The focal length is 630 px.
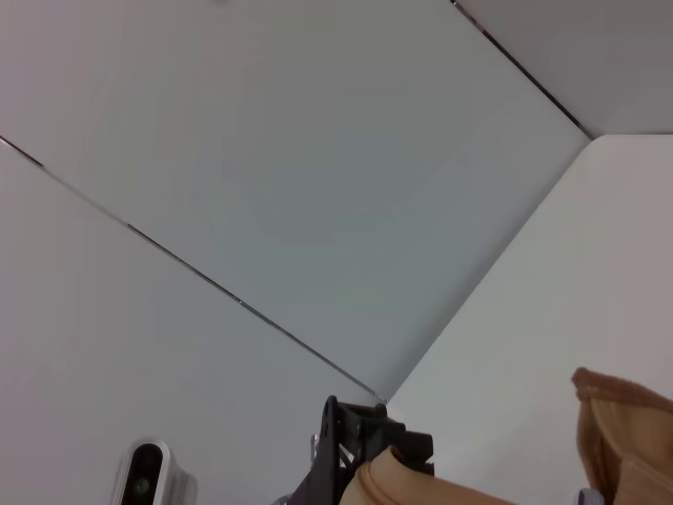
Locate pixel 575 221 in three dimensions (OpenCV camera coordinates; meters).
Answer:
(0.245, -0.035, 0.675)

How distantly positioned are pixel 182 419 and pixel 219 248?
0.652 ft

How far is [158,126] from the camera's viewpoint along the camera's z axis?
0.65m

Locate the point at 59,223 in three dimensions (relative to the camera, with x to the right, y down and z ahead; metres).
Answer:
(-0.285, -0.031, 0.644)

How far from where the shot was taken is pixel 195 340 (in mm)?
705

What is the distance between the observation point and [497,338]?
2.159ft

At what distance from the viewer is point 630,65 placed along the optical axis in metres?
0.60

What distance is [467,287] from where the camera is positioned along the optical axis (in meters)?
0.78

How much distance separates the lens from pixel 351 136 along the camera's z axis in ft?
2.30

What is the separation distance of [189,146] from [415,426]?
0.38 meters

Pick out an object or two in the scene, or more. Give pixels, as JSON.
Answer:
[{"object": "khaki fabric", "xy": [394, 481]}]

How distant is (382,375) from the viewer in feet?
2.54

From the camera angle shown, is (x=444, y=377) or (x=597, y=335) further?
(x=444, y=377)

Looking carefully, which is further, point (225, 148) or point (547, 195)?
point (547, 195)

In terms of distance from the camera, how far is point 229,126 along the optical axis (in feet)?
2.18

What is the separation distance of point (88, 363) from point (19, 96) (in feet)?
0.91

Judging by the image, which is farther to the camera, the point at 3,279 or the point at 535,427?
the point at 3,279

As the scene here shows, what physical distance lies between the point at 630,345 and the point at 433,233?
28.9cm
